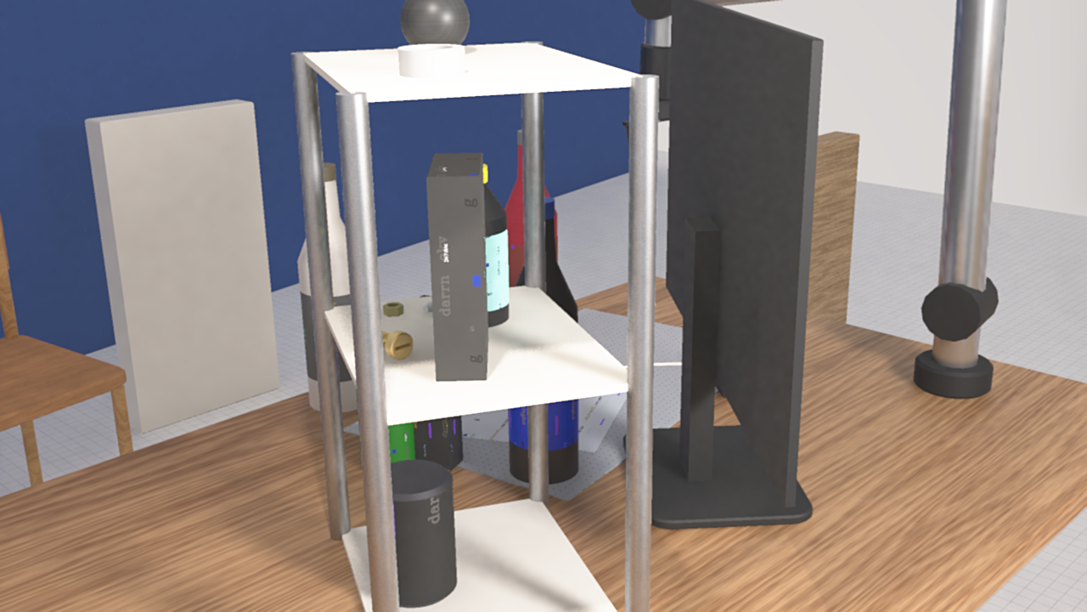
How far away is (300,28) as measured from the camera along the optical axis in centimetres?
427.2

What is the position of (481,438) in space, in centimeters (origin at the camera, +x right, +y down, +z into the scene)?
(-7.2, 15.3, 133.5)

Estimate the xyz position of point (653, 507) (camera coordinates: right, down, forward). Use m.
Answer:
(0.110, 0.202, 1.151)

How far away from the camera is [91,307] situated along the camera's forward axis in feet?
12.318

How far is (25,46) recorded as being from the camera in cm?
341.8

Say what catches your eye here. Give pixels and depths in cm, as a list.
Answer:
- can (424, 532): 97.3 cm

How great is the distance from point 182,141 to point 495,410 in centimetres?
197.2

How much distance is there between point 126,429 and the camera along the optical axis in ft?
7.827

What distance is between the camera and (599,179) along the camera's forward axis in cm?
615.1

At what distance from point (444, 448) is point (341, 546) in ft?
0.575

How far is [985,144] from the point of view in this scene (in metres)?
1.348

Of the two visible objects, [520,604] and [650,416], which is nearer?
[650,416]

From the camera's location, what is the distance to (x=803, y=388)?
1.470 m

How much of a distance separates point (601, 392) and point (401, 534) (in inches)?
9.13

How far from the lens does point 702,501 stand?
1.161 m

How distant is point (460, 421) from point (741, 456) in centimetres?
31.1

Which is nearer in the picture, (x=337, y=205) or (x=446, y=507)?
(x=446, y=507)
